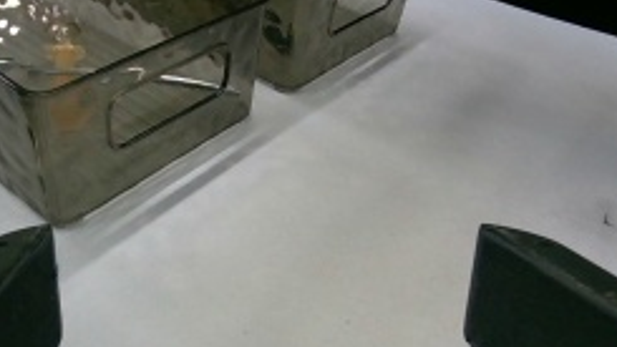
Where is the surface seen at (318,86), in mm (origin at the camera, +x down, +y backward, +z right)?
(-60, -391, 5)

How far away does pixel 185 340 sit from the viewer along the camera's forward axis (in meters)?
0.216

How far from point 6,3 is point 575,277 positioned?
1.507 ft

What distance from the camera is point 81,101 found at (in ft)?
0.721

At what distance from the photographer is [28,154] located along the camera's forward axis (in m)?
0.227

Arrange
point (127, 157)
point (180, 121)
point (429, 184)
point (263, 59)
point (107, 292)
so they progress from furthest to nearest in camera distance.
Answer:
point (263, 59) > point (429, 184) > point (180, 121) > point (127, 157) > point (107, 292)

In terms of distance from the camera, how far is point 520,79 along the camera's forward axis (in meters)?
0.441

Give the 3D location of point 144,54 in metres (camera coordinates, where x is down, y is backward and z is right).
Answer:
(-0.053, -0.239, -0.073)

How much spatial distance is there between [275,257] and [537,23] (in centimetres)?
37.8

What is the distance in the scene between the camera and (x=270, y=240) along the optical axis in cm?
26.9

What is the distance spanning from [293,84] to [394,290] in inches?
6.70

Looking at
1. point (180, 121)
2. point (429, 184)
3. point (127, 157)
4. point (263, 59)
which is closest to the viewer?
point (127, 157)

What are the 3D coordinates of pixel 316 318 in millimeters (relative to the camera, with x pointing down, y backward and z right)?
(63, -237, 3)

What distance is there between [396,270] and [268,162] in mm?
97

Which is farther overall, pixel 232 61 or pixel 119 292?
pixel 232 61

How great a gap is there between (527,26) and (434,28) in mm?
89

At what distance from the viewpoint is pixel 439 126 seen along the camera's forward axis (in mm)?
374

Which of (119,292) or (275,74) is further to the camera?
(275,74)

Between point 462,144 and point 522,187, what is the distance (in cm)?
4.6

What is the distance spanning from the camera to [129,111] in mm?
273

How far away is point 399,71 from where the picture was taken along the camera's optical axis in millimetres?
424

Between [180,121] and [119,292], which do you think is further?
[180,121]

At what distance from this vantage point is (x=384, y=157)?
1.110 feet
